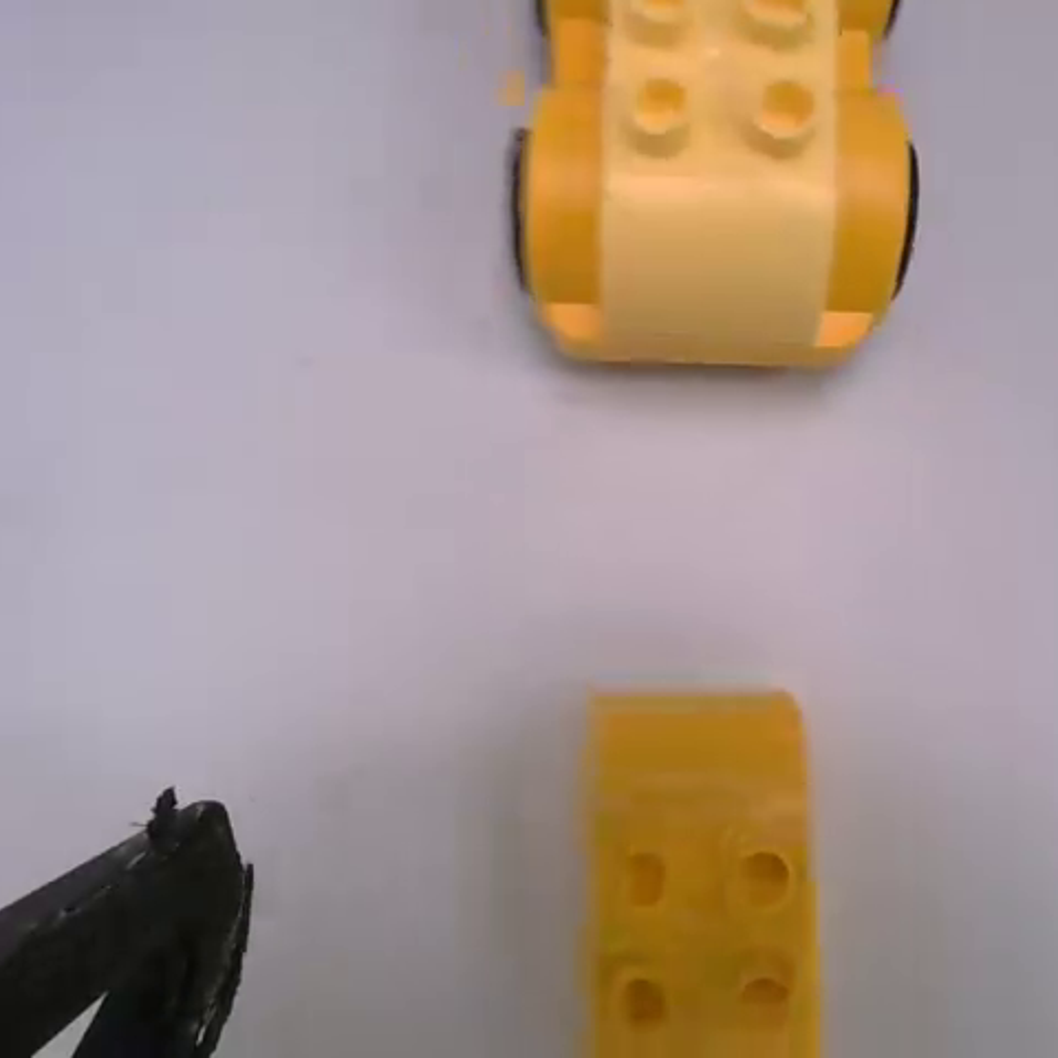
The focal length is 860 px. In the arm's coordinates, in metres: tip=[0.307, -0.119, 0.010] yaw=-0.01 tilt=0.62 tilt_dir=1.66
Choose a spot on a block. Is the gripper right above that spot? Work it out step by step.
Block: pixel (704, 882)
Where the gripper would land: (665, 818)
Error right in the picture ≈ 0.005 m
Error up in the picture ≈ -0.009 m
Picture right, in the arm's axes = (cos(yaw), sin(yaw)) = (cos(-0.01), sin(-0.01)) = (1.000, -0.010)
Picture up, in the arm's axes = (-sin(yaw), cos(yaw)) = (0.010, 1.000)
Move = error right * picture right + error up * picture up = 0.005 * (1.000, -0.010) + (-0.009) * (0.010, 1.000) = (0.005, -0.009) m
Target = tip + move = (0.307, -0.119) + (0.005, -0.009) = (0.312, -0.128) m
Length of the move = sqrt(0.005^2 + (-0.009)^2) = 0.010 m
Lined up (within 0.02 m)? 0.010 < 0.02, so yes
